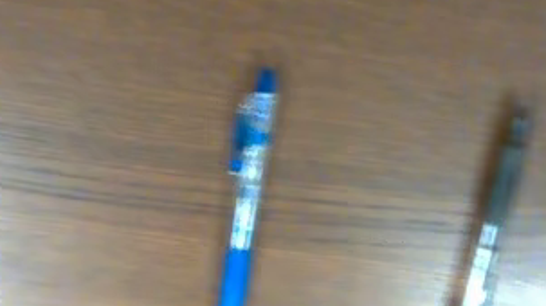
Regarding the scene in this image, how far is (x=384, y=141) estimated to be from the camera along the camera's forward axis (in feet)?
0.895

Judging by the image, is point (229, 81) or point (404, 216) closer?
point (229, 81)

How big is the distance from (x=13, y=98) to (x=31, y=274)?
95 mm

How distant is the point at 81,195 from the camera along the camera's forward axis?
0.912ft

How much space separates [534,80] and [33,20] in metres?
0.221

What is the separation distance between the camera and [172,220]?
285mm

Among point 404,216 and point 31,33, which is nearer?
point 31,33

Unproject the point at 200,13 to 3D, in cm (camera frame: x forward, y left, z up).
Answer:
(24.9, 3.1, 6.0)

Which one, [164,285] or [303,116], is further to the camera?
[164,285]

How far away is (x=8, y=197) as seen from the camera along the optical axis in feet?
0.909

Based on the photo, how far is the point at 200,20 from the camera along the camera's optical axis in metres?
0.250

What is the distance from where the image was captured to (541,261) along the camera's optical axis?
30.0 cm

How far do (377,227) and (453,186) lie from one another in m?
0.041

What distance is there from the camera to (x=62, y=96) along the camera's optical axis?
259mm

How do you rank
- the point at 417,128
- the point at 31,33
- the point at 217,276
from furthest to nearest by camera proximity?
the point at 217,276 → the point at 417,128 → the point at 31,33

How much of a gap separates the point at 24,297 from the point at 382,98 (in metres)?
0.209

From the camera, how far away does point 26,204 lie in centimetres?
27.9

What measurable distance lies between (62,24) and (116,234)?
105mm

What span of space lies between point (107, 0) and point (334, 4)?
0.316 ft

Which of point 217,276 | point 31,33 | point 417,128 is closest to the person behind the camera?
point 31,33

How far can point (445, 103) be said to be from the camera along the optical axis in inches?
10.53

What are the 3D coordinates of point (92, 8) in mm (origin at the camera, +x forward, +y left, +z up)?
(246, 77, 62)

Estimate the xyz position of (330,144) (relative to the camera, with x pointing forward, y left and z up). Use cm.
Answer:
(27.3, -2.6, 0.4)
